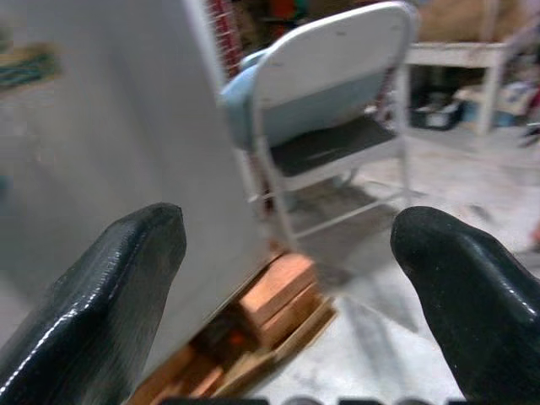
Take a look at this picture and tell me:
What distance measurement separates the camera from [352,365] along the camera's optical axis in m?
0.834

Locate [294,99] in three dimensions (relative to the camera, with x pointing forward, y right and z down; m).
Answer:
(0.821, 0.053, -0.244)

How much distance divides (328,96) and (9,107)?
0.667 meters

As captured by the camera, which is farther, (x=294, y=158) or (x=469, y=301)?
(x=294, y=158)

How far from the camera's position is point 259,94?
74.8cm

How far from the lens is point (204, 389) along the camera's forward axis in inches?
31.17

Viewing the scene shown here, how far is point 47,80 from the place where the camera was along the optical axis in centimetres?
43.7

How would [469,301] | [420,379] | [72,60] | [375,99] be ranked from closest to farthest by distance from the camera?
[469,301]
[72,60]
[420,379]
[375,99]

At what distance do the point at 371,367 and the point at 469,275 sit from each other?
867 millimetres

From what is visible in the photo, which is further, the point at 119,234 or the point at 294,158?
the point at 294,158

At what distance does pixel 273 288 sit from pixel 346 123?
0.517 meters

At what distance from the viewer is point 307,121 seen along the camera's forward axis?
0.938 meters

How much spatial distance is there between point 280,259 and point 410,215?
0.817 metres

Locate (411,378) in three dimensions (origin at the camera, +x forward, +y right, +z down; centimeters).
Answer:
(78.5, 31.9, 40.7)

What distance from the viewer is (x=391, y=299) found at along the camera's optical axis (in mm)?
952

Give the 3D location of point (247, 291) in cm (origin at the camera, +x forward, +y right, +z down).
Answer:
(84.0, -6.1, 22.0)

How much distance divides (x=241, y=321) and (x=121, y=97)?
2.086 feet

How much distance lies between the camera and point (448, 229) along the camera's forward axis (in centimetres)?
8.1

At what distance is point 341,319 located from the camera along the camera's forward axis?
0.937 m

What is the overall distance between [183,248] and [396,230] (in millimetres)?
64

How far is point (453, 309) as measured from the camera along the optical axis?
74 mm

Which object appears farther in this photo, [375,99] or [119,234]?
[375,99]

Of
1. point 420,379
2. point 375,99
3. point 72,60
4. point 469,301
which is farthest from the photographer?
point 375,99
